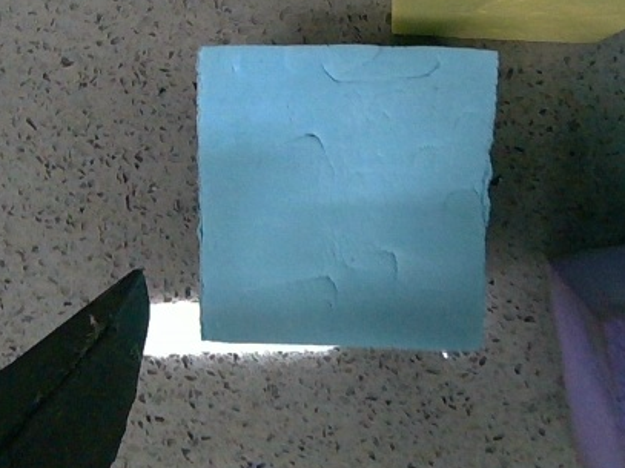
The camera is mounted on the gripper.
side-to-side offset of the block seen at (x=346, y=164) from fingertips
(in metres)
0.007 m to the left
Vertically, in the tool's frame, how far is it from the tool tip's line to the block seen at (x=346, y=164)? (in metres)
0.010 m up
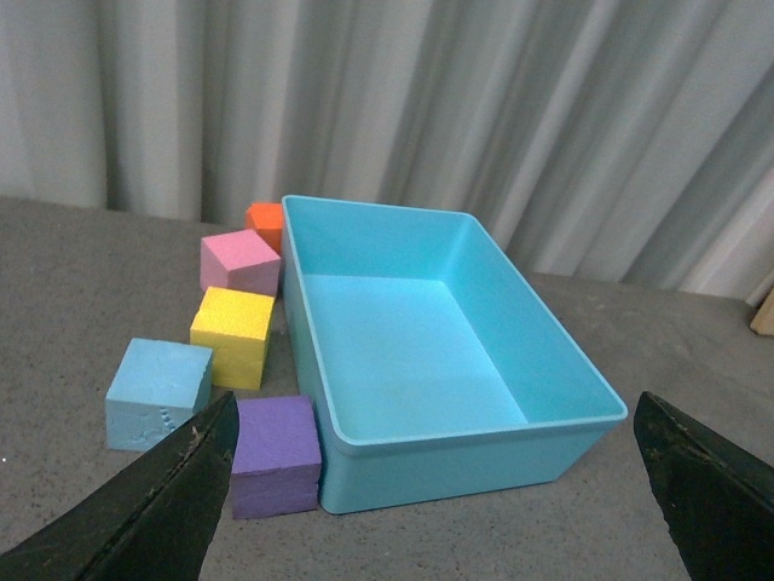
side-to-side offset of the block seen at (x=162, y=381) from fingertips
(in metres)
0.169 m to the left
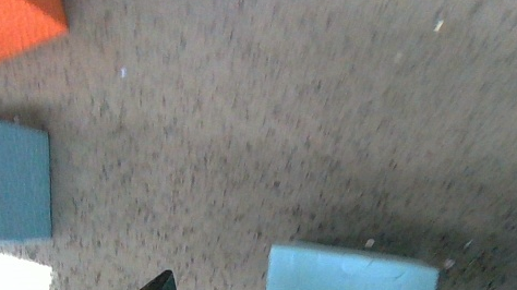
side-to-side offset of the blue block seen at (x=5, y=157) from fingertips
(in metres)
0.153 m to the left
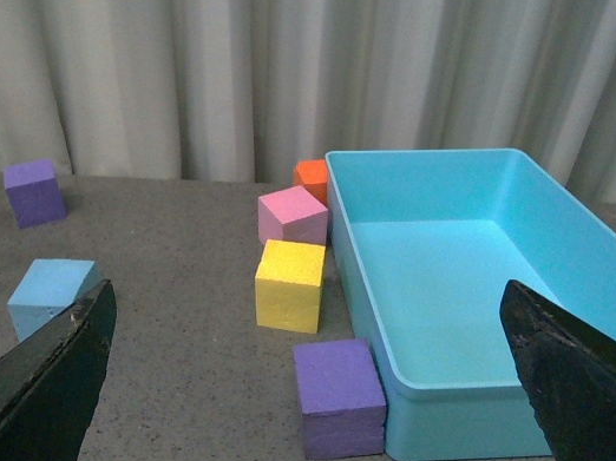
side-to-side offset of the blue block seen at (x=53, y=284) from fingertips
(in metres)
0.194 m to the left
